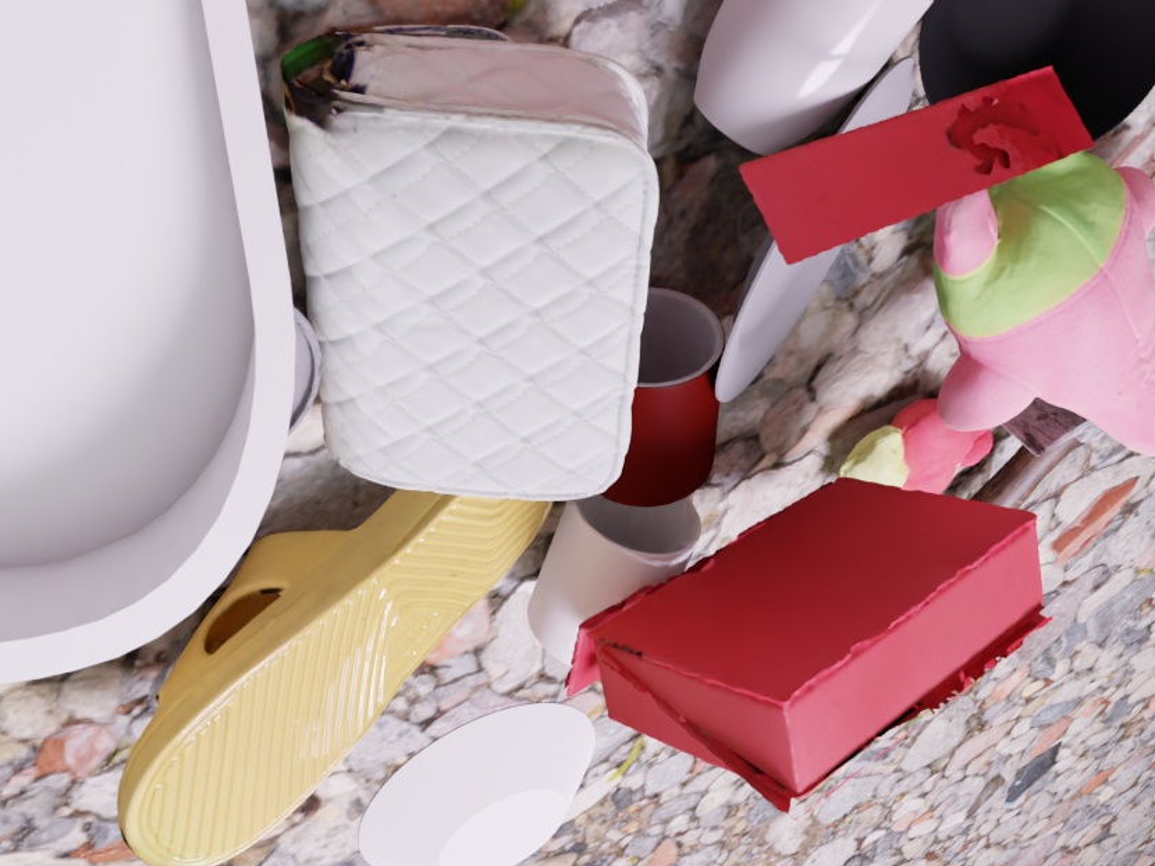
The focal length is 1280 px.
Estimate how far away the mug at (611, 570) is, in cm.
72.3
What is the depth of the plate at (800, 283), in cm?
59.7
